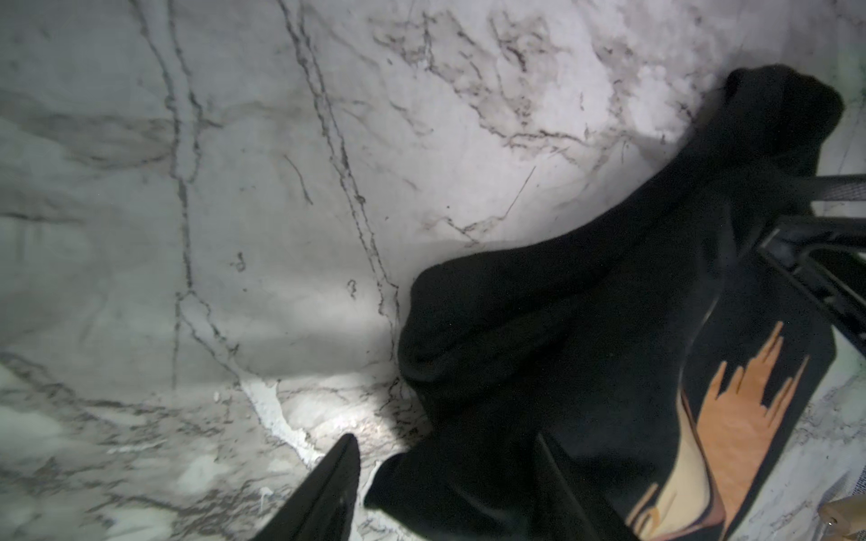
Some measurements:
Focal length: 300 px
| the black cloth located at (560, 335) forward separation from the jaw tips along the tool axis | 0.037 meters |
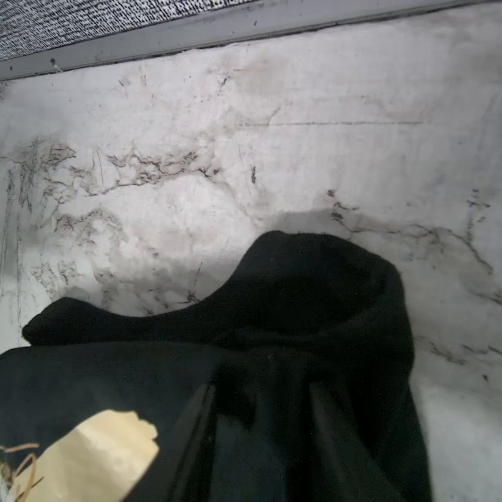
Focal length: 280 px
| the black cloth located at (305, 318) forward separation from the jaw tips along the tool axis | 0.031 meters |
